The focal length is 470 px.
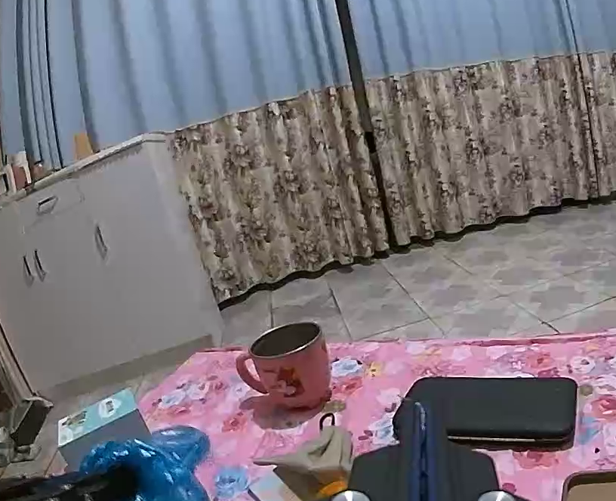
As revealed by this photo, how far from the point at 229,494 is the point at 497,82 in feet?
8.315

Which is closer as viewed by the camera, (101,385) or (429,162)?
(101,385)

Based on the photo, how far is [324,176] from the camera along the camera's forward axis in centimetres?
239.7

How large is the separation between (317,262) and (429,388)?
2109 mm

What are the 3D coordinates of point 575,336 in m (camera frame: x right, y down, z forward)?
(0.273, 0.087, 0.416)

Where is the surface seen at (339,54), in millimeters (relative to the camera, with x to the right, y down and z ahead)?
(119, -1002, 2247)

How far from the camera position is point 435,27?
2252 millimetres

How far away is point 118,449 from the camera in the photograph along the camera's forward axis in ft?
0.765

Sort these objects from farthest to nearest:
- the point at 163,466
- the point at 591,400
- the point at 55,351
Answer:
the point at 55,351
the point at 591,400
the point at 163,466

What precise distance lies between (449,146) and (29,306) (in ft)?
7.360

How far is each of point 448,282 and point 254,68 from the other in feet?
4.706

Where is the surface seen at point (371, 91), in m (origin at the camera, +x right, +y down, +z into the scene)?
(0.301, -0.825, 2.311)

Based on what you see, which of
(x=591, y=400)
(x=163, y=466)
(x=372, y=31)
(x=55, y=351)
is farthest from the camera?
(x=372, y=31)

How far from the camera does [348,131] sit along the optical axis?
2334mm

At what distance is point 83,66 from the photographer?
208.0cm

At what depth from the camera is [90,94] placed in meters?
2.087

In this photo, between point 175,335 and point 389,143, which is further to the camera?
point 389,143

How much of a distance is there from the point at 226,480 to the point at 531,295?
1.495 m

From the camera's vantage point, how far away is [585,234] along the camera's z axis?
6.617ft

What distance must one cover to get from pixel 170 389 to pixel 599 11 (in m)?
2.990

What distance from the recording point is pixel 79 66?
209.5cm

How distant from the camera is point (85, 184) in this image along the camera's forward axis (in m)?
1.701

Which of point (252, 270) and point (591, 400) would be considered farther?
point (252, 270)
